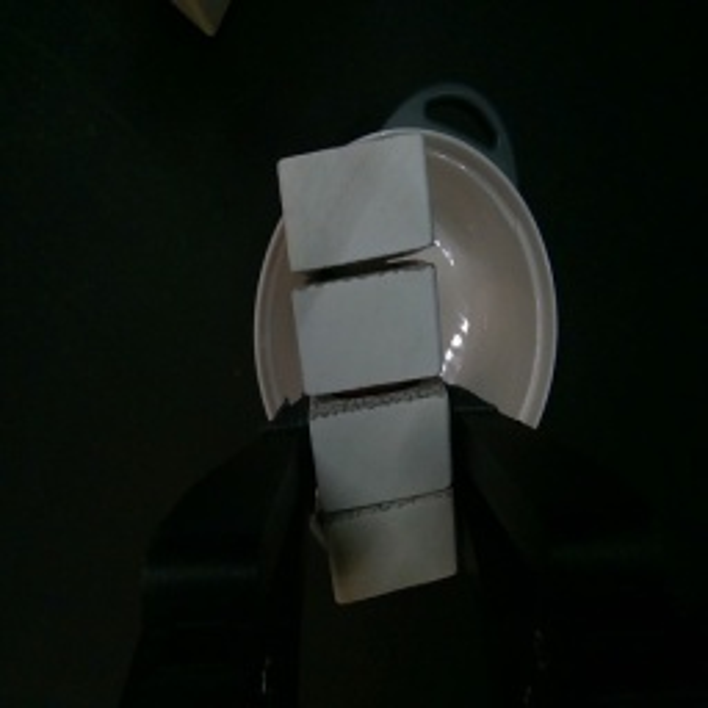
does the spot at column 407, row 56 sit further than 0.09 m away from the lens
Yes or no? yes
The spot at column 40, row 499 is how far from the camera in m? 0.222 m
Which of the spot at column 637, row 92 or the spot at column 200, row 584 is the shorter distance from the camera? the spot at column 200, row 584
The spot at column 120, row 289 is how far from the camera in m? 0.214 m
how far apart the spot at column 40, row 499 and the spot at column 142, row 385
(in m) 0.071 m
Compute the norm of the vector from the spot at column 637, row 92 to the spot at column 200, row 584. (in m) 0.245 m
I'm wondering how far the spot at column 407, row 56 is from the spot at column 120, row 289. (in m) 0.164 m
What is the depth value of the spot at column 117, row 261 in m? 0.213 m
